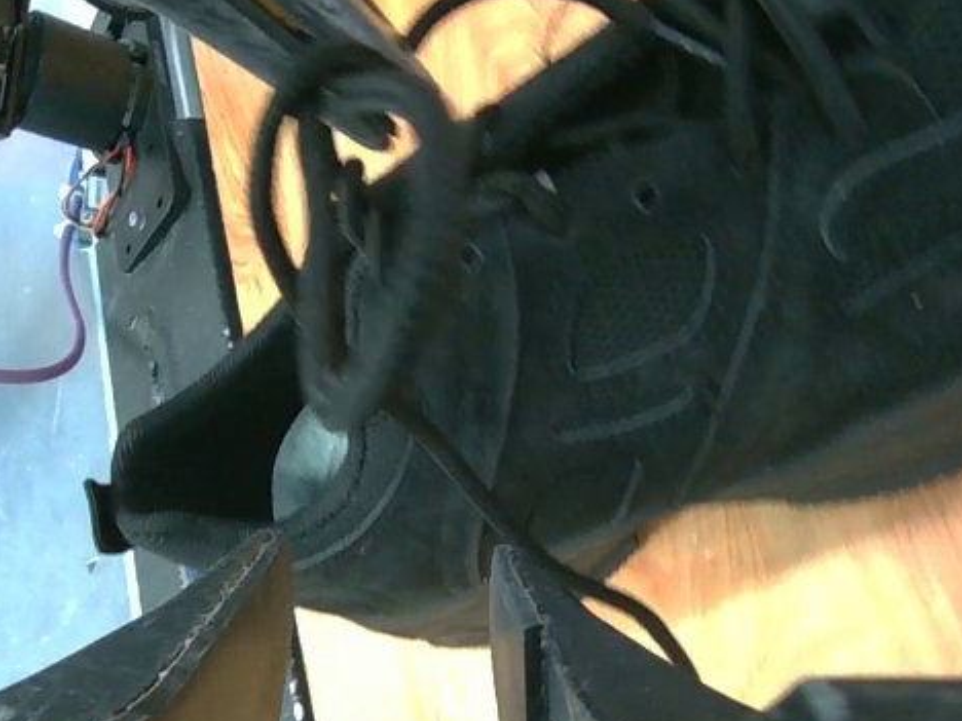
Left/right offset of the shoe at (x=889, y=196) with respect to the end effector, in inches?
Around 3.0 in to the right.
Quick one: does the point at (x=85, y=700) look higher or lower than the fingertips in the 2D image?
The point at (x=85, y=700) is lower in the 2D image.
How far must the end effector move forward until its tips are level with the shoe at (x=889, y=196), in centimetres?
The shoe at (x=889, y=196) is 3.2 cm ahead.
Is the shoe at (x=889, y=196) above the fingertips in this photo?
Yes.
